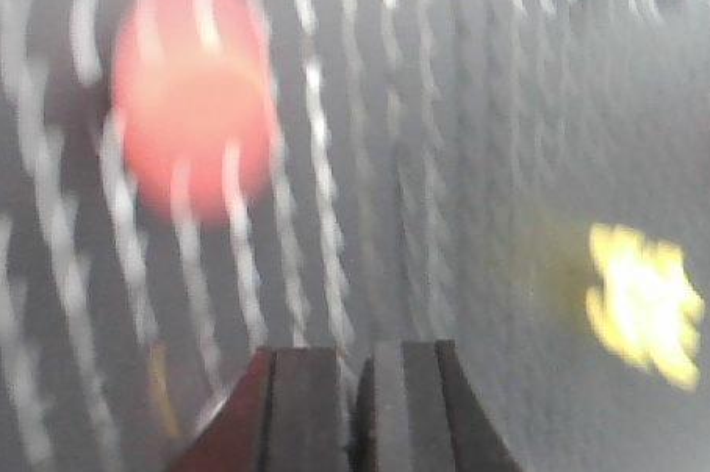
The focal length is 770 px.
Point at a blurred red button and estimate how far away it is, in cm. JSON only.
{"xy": [191, 96], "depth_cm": 17.7}
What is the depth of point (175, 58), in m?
0.177
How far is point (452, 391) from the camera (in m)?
0.097
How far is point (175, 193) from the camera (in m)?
0.177
